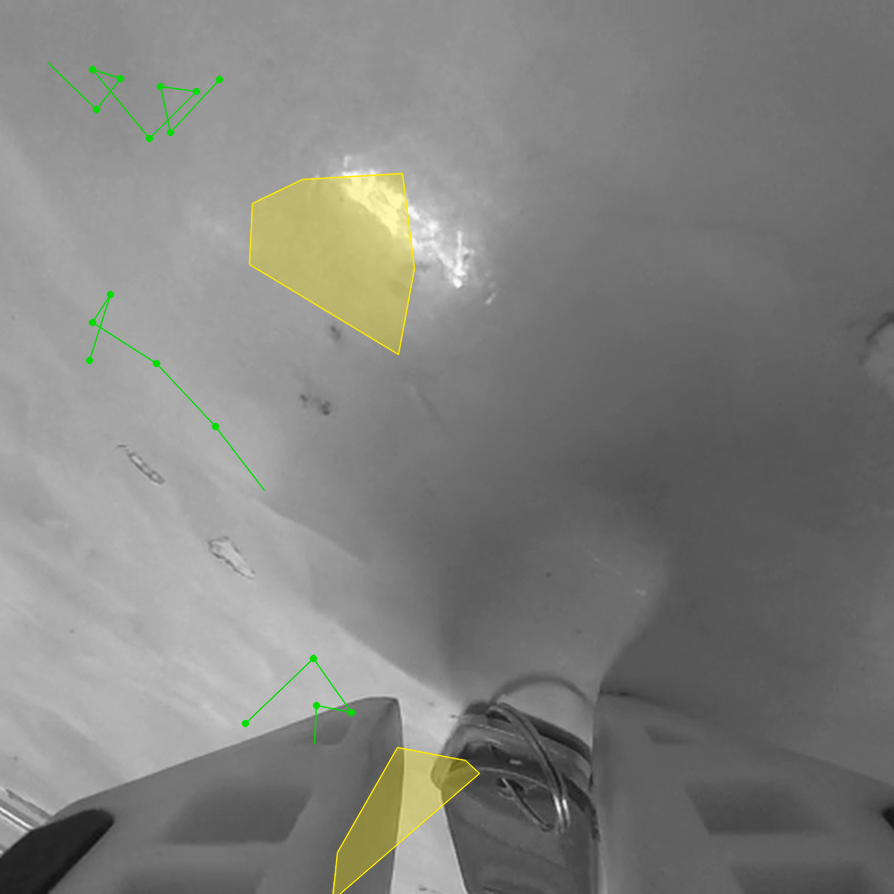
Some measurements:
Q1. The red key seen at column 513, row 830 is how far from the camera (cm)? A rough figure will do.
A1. 10 centimeters.

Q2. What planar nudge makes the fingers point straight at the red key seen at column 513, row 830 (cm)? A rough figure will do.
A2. Right 0 centimeters and down 2 centimeters.

